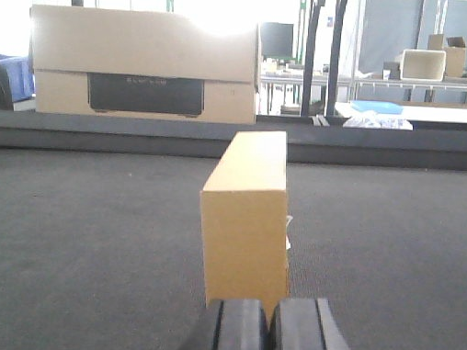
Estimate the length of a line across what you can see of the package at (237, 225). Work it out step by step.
True size ~ 6.0 cm
Endpoints: (201, 225), (288, 225)
Size in the image = 288 - 201 = 87 px
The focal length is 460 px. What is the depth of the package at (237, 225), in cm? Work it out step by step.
Depth = focal length * true size / size in the image = 460 * 6.0 / 87 = 31.7 cm
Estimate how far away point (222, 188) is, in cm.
28.9
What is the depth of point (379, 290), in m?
0.474
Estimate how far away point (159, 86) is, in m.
0.986
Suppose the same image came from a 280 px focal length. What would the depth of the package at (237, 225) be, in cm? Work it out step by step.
Depth = focal length * true size / size in the image = 280 * 6.0 / 87 = 19.3 cm
